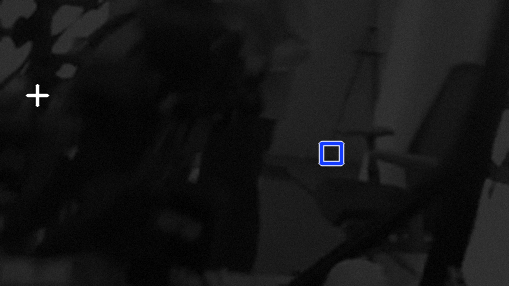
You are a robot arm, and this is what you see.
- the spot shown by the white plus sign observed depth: 1.97 metres
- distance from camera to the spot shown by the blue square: 4.72 metres
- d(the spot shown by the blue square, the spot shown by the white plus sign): 3.02 metres
